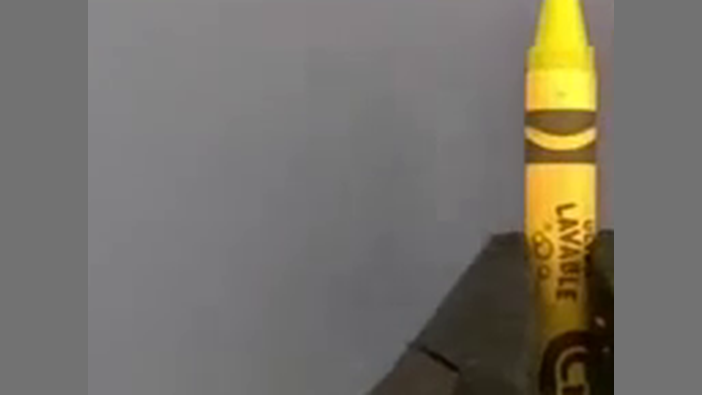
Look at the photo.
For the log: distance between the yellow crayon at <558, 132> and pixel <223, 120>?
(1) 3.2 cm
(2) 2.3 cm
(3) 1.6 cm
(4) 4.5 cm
4
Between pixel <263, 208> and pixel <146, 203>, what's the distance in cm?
1.5 cm
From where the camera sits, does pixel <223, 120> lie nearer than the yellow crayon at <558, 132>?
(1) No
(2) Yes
1
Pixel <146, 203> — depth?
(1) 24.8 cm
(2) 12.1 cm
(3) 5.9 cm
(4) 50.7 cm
2
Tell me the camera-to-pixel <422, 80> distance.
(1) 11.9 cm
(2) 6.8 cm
1
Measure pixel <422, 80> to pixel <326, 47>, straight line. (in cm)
1.3 cm
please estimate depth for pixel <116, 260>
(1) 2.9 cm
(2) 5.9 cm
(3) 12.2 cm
3
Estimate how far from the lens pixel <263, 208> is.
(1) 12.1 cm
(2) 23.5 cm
1
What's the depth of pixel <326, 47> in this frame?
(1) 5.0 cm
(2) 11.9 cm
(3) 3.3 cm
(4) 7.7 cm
2
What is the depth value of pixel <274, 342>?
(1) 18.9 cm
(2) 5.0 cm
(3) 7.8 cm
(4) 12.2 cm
4
